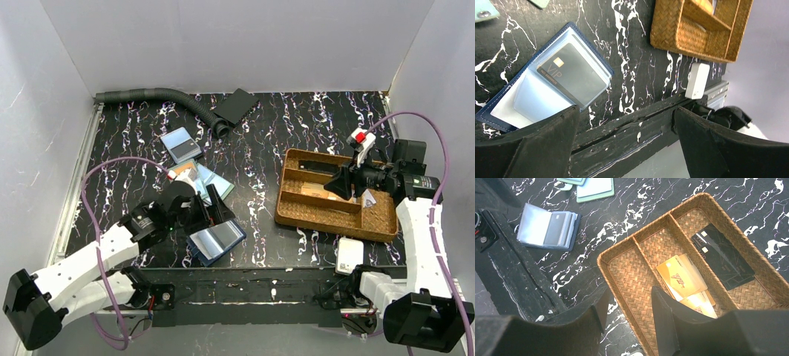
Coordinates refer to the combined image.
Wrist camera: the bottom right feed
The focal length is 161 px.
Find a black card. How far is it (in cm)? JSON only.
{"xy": [723, 261], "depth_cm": 32.1}
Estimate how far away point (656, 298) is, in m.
0.115
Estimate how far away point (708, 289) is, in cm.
32.1
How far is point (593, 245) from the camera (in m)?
0.396
